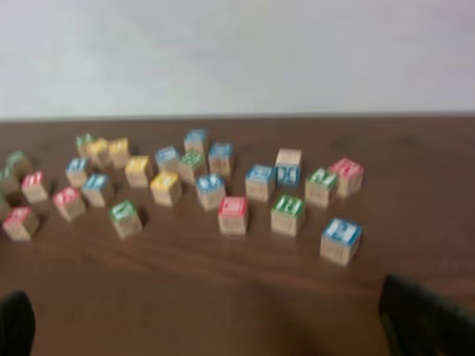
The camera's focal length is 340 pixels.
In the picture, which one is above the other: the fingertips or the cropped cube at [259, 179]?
the cropped cube at [259, 179]
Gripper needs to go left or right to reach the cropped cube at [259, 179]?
right
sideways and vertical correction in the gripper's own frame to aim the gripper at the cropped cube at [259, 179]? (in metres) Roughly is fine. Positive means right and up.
0.08, -0.10
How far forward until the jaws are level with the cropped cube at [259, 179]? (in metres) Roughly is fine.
0.32
